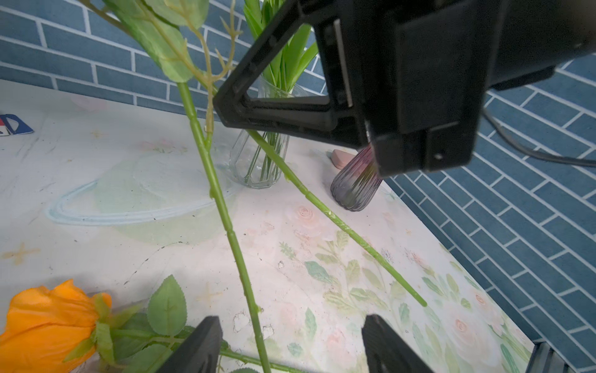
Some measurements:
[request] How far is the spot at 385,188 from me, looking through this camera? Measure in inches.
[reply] 27.5 inches.
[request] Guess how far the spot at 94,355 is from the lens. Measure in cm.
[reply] 18.0 centimetres.
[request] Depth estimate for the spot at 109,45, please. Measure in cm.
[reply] 37.9 centimetres.
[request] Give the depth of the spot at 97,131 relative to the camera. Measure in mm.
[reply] 349 millimetres.
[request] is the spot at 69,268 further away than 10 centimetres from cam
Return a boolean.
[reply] True
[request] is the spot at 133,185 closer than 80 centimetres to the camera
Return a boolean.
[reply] True
